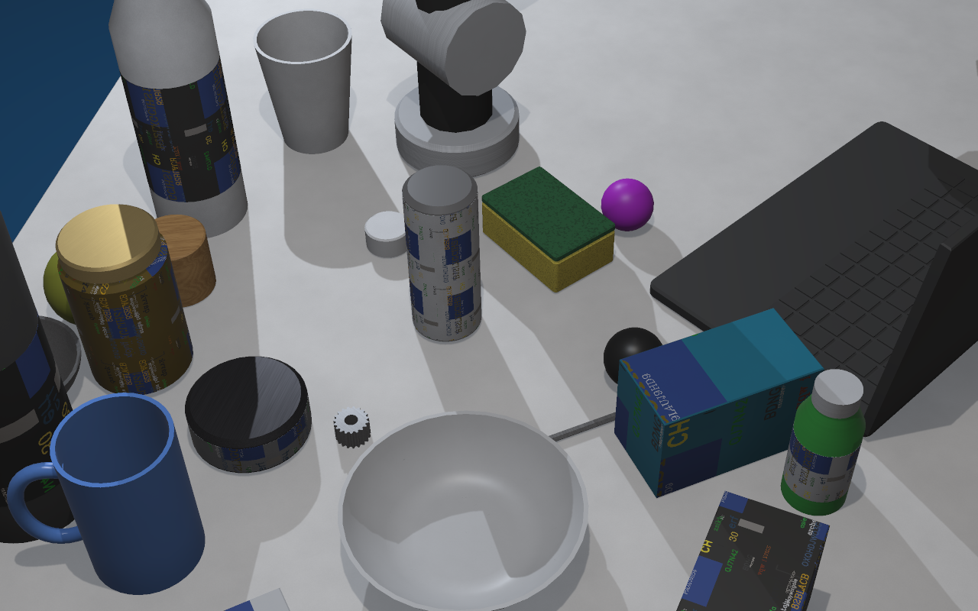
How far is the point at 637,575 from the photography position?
2.826 ft

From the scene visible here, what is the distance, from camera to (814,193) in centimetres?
110.9

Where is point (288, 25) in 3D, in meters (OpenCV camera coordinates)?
(-0.173, -0.242, 1.158)

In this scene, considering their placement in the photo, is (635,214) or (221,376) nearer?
(221,376)

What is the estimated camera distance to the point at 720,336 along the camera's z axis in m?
0.90

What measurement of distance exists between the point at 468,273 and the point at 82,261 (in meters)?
0.27

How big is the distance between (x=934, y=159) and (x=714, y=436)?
0.40 meters

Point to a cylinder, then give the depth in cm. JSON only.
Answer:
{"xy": [386, 234], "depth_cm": 107.0}

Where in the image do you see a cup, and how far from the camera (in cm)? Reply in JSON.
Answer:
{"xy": [308, 85], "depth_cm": 111.5}

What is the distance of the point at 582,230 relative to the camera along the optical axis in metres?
1.04

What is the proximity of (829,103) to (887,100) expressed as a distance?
53 millimetres

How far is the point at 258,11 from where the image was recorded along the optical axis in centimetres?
134.3

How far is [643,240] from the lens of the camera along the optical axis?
1.09 metres

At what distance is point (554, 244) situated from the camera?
102.9 cm

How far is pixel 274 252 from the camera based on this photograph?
1088 millimetres

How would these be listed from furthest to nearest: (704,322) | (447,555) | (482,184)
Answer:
(482,184) → (704,322) → (447,555)

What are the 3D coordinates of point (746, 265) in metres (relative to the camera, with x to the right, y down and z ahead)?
(0.202, -0.031, 1.049)

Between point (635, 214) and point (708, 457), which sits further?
point (635, 214)

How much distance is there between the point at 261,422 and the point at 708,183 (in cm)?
44.9
